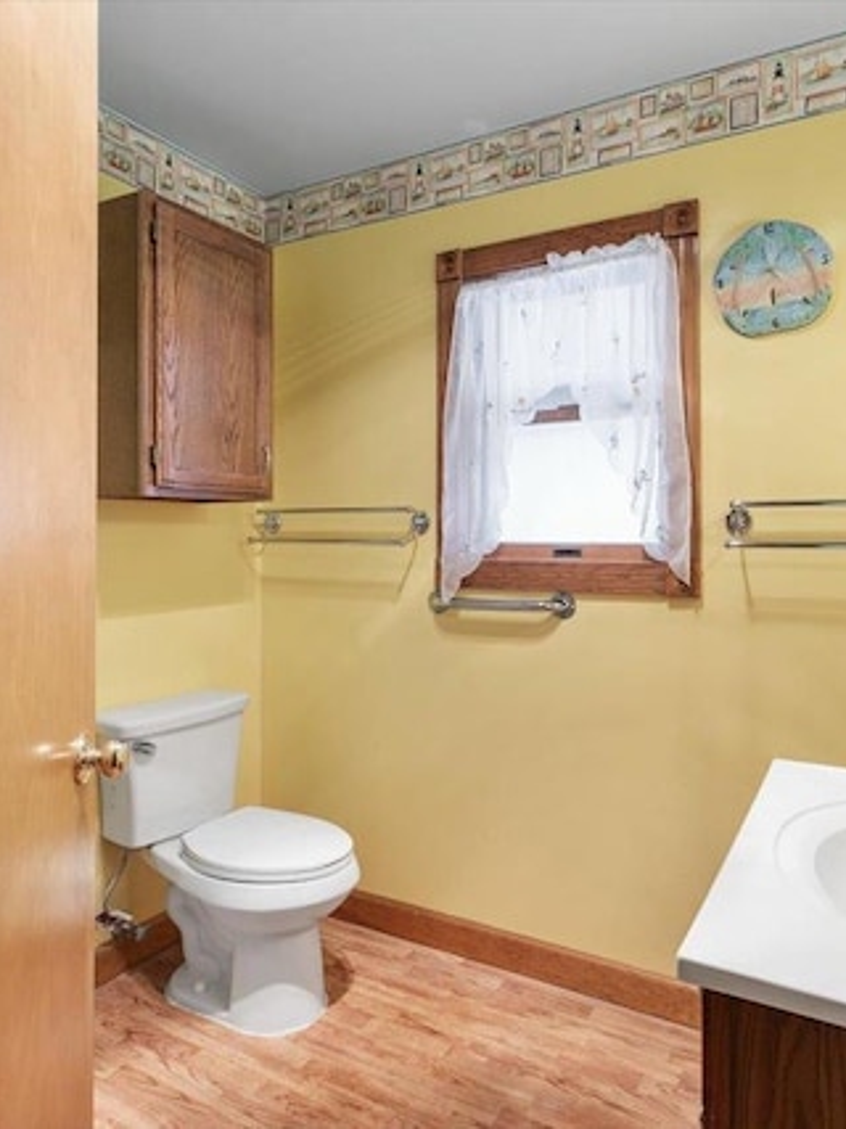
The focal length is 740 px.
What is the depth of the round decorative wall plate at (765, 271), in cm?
184.0
